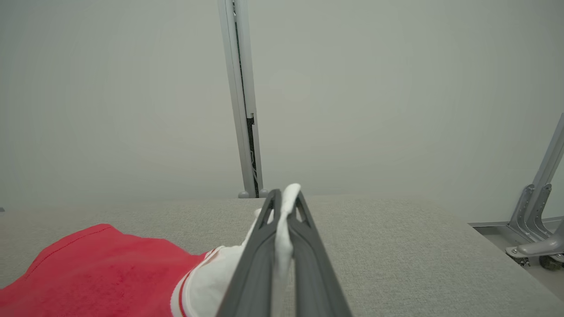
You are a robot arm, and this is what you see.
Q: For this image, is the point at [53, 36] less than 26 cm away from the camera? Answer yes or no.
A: No.
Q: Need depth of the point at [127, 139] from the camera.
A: 68.6 cm.
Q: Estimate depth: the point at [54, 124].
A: 66.3 cm.
